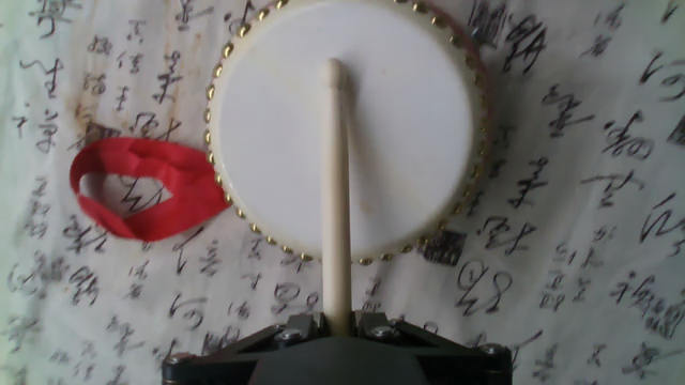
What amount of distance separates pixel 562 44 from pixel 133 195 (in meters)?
0.363

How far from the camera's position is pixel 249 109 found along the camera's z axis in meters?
0.272

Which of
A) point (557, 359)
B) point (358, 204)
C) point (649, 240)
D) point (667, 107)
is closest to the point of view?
point (358, 204)

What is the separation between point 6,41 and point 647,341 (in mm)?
583

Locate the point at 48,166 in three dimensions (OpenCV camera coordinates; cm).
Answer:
(-25.7, -1.9, 42.1)

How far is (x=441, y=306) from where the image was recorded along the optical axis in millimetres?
411

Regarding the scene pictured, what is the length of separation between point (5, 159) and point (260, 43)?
0.996ft

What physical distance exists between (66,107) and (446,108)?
0.324m

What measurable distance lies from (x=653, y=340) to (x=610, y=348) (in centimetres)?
3.4

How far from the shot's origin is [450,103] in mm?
260

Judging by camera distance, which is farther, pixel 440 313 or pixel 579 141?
pixel 440 313

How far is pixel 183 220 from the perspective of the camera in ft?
1.341

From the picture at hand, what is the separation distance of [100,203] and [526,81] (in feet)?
1.195

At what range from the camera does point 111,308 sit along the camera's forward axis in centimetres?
45.0

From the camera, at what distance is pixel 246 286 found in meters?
0.428

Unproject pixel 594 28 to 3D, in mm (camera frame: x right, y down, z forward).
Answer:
(176, -113, 344)

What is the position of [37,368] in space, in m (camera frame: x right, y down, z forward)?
(-0.304, 0.179, 0.479)

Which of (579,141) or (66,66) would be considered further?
(66,66)

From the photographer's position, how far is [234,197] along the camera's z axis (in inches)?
11.40

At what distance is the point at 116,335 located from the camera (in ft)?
1.500

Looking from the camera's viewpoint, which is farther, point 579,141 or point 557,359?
point 557,359

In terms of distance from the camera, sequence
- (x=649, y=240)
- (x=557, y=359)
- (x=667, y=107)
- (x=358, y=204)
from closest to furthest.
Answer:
(x=358, y=204) < (x=667, y=107) < (x=649, y=240) < (x=557, y=359)

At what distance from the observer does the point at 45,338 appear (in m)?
0.469
